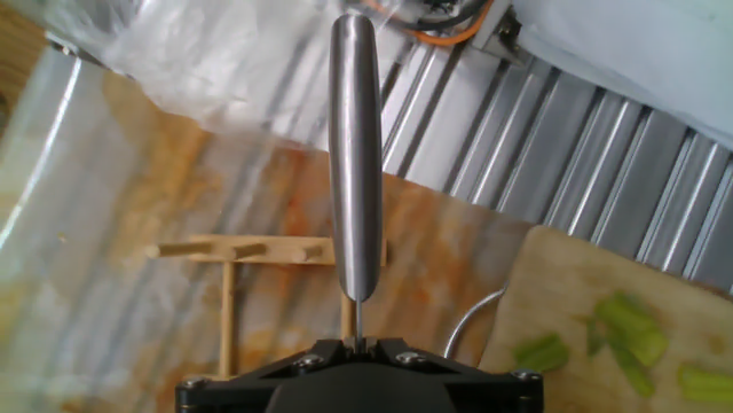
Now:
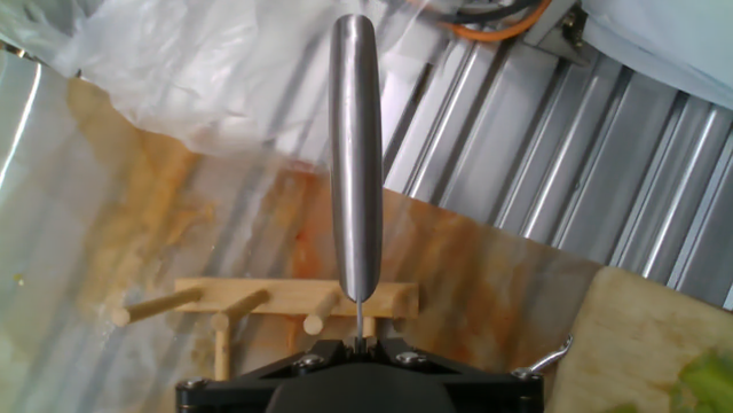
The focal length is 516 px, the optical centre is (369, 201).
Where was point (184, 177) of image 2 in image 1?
[197, 154]
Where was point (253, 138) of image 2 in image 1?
[254, 120]
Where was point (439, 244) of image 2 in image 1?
[404, 209]
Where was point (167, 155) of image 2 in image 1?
[183, 135]
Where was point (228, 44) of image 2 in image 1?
[235, 44]
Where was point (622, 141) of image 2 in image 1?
[552, 126]
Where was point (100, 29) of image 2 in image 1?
[138, 32]
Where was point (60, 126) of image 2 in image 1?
[95, 112]
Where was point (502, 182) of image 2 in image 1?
[455, 159]
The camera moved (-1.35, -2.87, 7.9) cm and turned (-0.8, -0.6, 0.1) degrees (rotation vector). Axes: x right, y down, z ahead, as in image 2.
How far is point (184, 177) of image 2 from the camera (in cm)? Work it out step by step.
Same point in image 1: (197, 154)
Lens distortion: small
Corrected for the turn = (197, 154) rotated by (0.8, 0.6, -0.1) degrees = (203, 147)
Disparity in y = 147 − 177 = -30 px
Pixels from centre = 147 − 201 = -54 px
Depth = (focal length × move down − pixels from centre × move ahead) ÷ disparity = (516 × (-2.87) − (-54) × 7.9) ÷ (-30) = (-1480.92 − (-426.6)) ÷ (-30) = -1054.32 ÷ (-30) = 35.1 cm
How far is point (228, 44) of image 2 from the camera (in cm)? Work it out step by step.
Same point in image 1: (235, 44)
Lens distortion: small
Corrected for the turn = (235, 44) rotated by (0.8, 0.6, -0.1) degrees = (240, 37)
Disparity in x = 240 − 228 = 12 px
Pixels from centre = 240 − 369 = -129 px
Depth = (focal length × move right − pixels from centre × move ahead) ÷ disparity = (516 × (-1.35) − (-129) × 7.9) ÷ 12 = (-696.6 − (-1019.1)) ÷ 12 = 322.5 ÷ 12 = 26.9 cm
